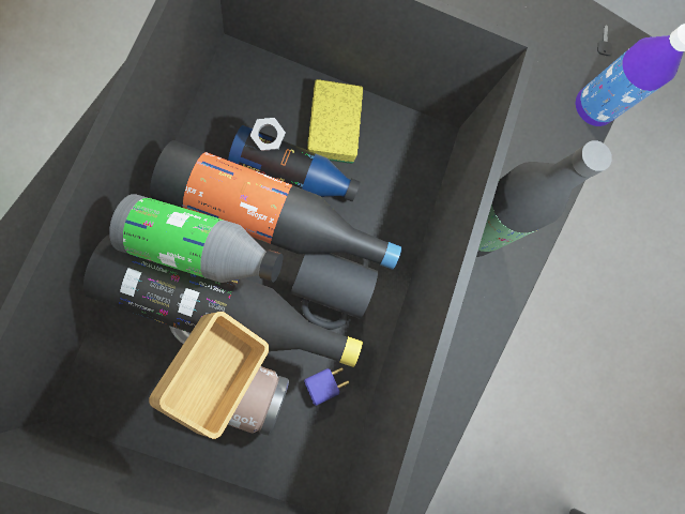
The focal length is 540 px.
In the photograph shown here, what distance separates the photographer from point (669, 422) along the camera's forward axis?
1.485 metres

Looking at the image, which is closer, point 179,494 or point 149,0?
point 179,494

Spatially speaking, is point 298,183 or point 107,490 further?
point 298,183

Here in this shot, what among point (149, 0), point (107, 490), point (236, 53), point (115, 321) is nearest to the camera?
point (107, 490)

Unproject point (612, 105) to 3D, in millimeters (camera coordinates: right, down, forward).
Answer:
(399, -224, 801)

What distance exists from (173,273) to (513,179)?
385 mm

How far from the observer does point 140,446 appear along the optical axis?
0.675 m

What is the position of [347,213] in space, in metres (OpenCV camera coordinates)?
(0.007, -0.062, 0.772)

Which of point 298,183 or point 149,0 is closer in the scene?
point 298,183

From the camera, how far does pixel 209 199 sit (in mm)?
621

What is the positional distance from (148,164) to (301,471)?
1.434 ft

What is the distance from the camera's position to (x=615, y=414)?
1.466m

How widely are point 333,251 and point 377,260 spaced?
5.5 cm

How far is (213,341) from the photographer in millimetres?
549

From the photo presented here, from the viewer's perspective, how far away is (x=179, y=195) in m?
0.623

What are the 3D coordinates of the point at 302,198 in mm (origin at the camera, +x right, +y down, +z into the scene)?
(-47, -68, 634)

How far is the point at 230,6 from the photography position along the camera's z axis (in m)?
0.730

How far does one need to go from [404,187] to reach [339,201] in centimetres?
9.8

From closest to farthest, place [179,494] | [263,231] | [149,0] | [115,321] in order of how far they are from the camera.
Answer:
[179,494] → [263,231] → [115,321] → [149,0]

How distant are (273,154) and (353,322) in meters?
0.250

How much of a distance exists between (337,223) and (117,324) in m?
0.316

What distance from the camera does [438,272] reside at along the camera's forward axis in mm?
633

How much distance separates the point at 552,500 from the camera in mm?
1398
